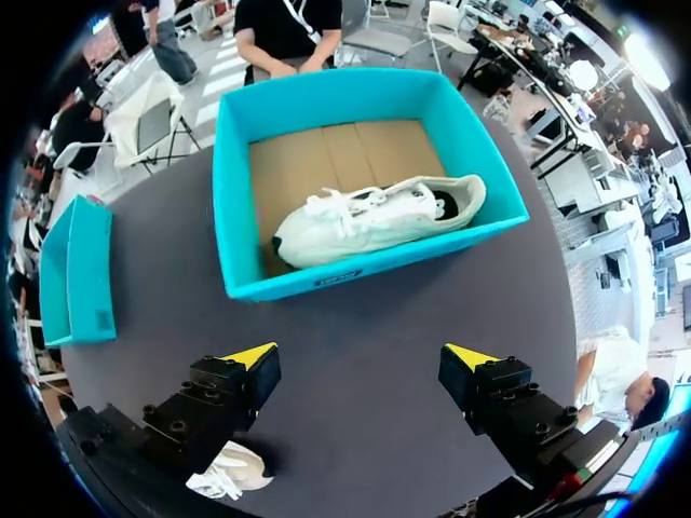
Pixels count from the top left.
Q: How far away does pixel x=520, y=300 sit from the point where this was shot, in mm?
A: 375 mm
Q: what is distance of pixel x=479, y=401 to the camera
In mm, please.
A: 69 mm
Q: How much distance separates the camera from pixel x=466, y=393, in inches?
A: 3.2 in
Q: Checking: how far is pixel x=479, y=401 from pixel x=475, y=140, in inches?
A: 14.1 in
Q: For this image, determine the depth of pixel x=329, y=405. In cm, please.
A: 30.3 cm
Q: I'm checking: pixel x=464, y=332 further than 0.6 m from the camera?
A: no
